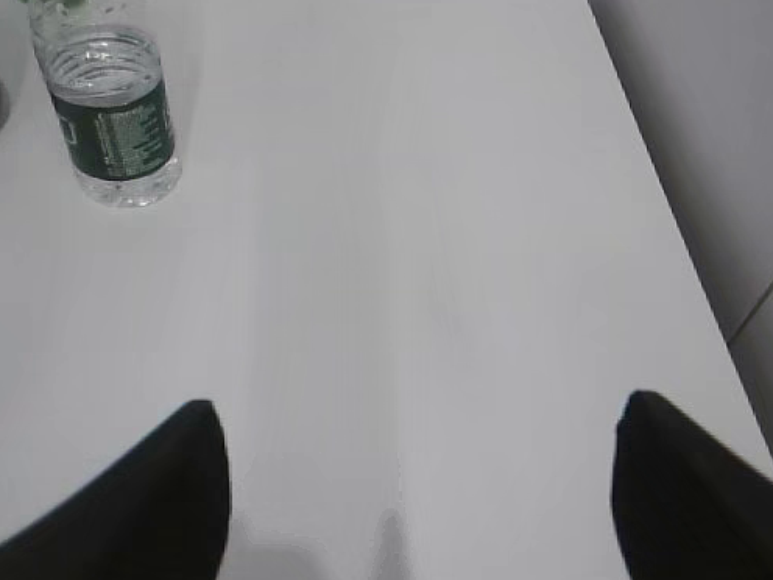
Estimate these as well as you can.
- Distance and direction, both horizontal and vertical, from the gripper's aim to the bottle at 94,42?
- 15.3 centimeters left / 3.3 centimeters up
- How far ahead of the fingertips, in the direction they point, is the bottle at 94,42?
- about 28.8 centimeters
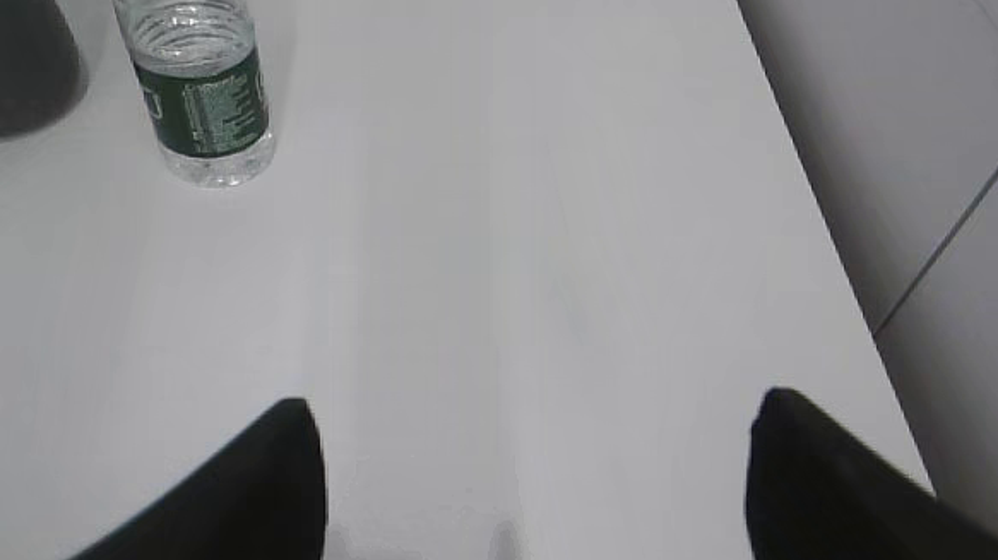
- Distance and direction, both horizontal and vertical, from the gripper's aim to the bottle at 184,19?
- 15.2 centimeters left / 2.7 centimeters up
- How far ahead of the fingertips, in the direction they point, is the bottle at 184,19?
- about 29.0 centimeters
